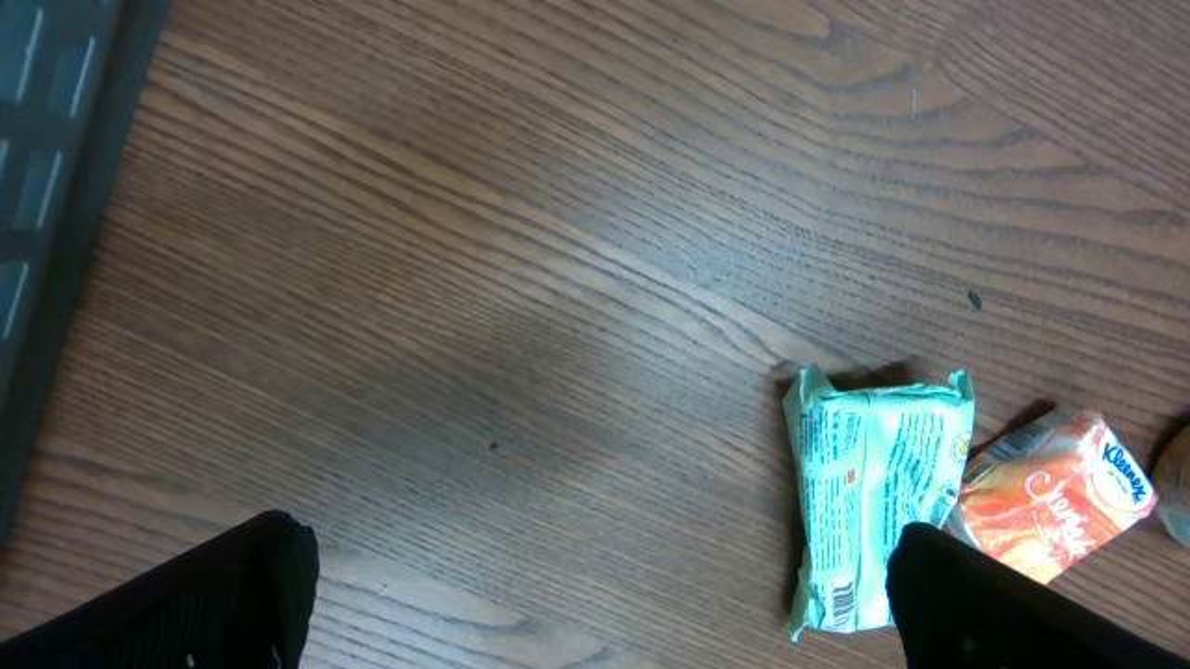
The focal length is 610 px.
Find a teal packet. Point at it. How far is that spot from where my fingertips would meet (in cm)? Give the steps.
Where the fingertips would meet: at (591, 550), depth ≈ 9.5 cm
Teal packet: at (882, 437), depth ≈ 23.8 cm
Ahead = object depth - fingertip depth = 23.8 - 9.5 = 14.3 cm
Right of the fingertips ≈ 11.4 cm
Down from the fingertips ≈ 0.6 cm
Total distance = √(ahead² + right² + down²) = √(14.3² + 11.4² + 0.6²) = 18.3 cm
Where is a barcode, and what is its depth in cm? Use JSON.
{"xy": [845, 591], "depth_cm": 25.1}
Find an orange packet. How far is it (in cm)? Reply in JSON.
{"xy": [1055, 493], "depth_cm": 24.8}
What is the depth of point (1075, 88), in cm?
26.0
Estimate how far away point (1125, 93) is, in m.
0.262
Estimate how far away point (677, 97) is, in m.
0.245
